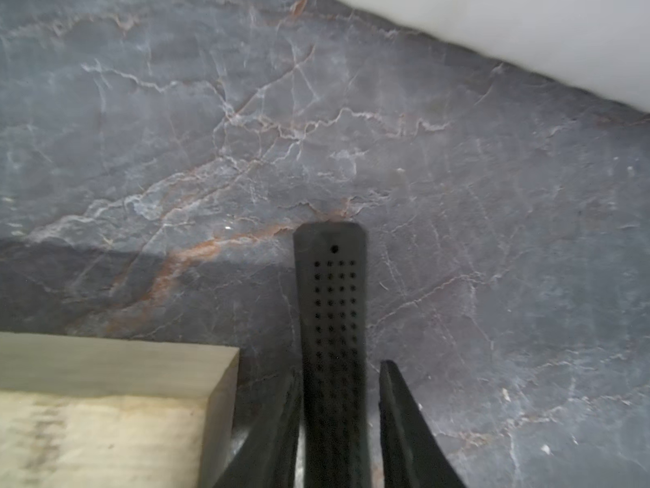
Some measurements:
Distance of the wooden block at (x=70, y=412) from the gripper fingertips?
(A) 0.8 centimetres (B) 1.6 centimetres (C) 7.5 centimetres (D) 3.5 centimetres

C

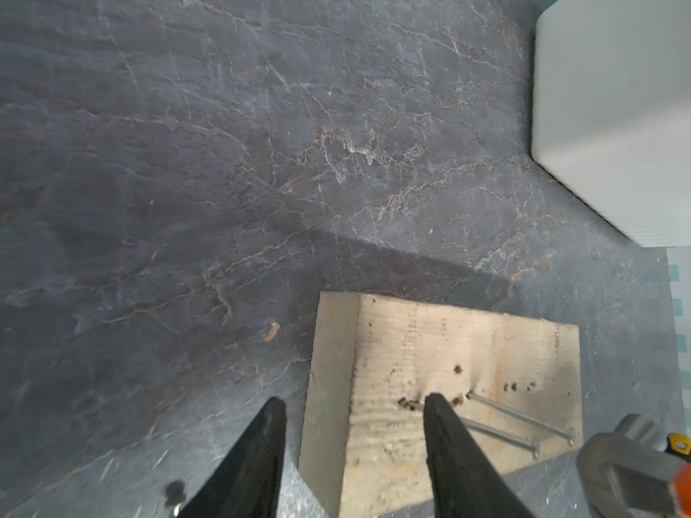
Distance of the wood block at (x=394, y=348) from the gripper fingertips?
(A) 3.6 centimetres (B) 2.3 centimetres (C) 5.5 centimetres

A

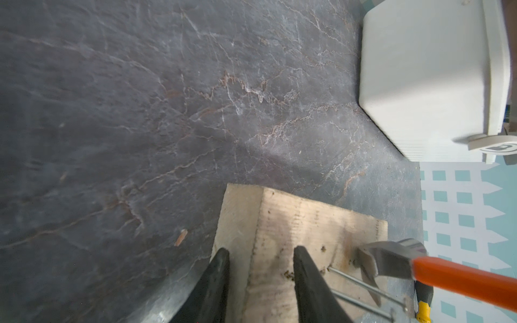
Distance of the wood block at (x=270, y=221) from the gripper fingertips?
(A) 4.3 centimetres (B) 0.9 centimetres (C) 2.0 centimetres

C

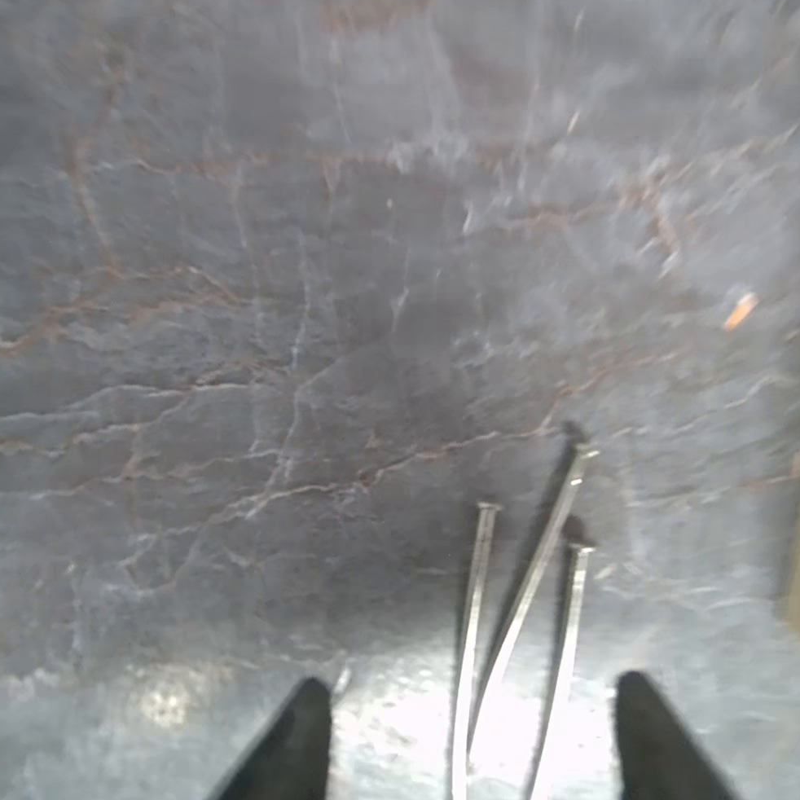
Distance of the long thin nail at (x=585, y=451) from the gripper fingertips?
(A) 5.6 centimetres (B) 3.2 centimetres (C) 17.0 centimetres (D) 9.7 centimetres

A

